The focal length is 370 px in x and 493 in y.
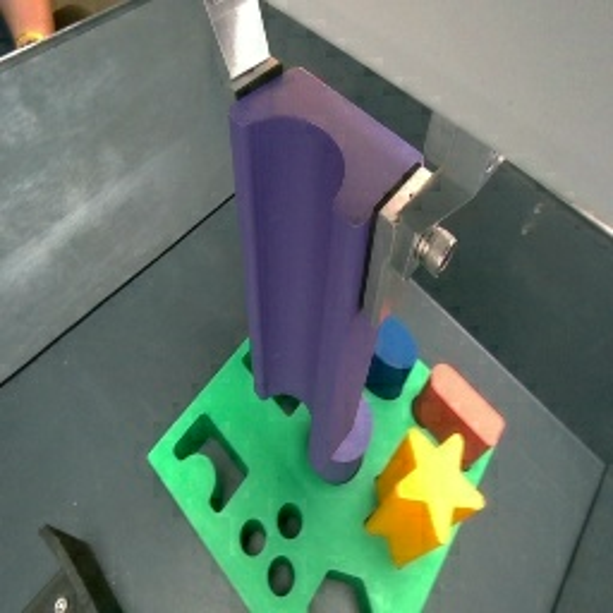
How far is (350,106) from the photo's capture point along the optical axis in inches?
5.19

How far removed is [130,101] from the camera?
1.481 ft

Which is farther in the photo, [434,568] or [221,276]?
[221,276]

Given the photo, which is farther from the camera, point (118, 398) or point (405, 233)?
point (118, 398)

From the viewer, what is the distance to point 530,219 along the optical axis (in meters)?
0.369

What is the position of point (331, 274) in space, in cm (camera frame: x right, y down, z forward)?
(1.0, -0.8, 11.8)

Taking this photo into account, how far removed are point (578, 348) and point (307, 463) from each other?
0.289 m

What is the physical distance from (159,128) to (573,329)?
500 mm

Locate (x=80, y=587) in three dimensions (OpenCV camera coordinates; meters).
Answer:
(-0.164, 0.158, 0.277)

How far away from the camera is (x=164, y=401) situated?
39.9cm

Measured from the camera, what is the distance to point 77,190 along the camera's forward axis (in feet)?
1.390

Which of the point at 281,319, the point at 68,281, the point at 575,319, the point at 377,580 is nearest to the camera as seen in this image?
the point at 281,319

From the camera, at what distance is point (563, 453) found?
39.7 cm

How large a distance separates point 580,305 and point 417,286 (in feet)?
0.561

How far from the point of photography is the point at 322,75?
1.574 feet

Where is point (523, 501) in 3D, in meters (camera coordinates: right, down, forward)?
(0.226, 0.148, 0.374)

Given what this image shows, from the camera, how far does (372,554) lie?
30.3cm

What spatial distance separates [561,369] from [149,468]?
1.423ft

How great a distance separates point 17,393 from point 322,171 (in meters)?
0.417

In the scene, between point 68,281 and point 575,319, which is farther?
point 68,281

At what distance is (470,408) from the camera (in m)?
0.306

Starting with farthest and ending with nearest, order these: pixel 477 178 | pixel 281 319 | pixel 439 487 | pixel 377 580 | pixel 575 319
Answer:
pixel 575 319
pixel 377 580
pixel 439 487
pixel 281 319
pixel 477 178

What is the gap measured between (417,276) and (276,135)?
0.380 metres
